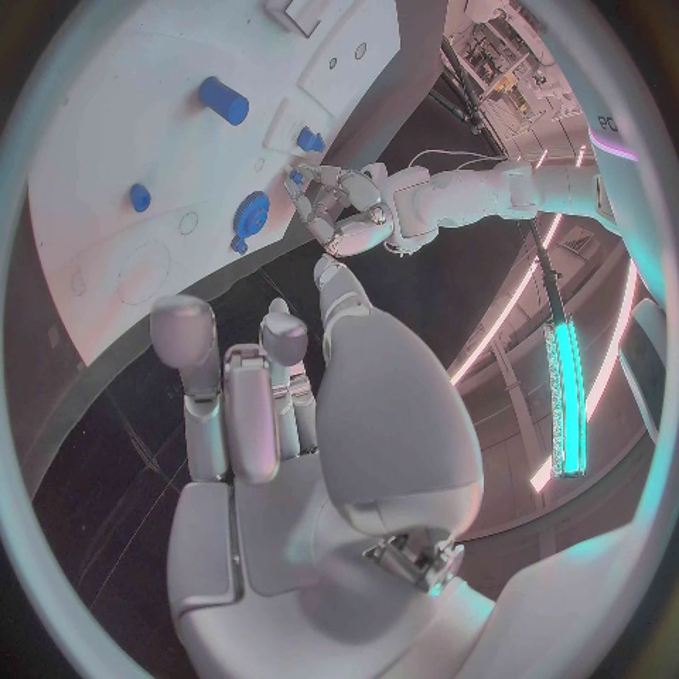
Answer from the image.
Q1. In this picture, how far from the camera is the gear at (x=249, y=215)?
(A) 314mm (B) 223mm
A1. (B) 223mm

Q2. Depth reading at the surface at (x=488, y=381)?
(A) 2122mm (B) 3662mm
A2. (A) 2122mm

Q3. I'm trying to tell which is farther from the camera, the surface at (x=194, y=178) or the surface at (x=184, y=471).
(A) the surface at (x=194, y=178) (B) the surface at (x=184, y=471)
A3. (B) the surface at (x=184, y=471)

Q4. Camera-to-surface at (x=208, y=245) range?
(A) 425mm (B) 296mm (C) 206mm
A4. (C) 206mm

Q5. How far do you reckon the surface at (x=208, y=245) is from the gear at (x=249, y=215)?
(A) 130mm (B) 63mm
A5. (B) 63mm

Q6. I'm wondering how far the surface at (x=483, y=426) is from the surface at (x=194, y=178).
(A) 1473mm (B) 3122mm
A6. (B) 3122mm

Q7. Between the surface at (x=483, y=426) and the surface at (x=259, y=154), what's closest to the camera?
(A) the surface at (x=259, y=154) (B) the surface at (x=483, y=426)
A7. (A) the surface at (x=259, y=154)

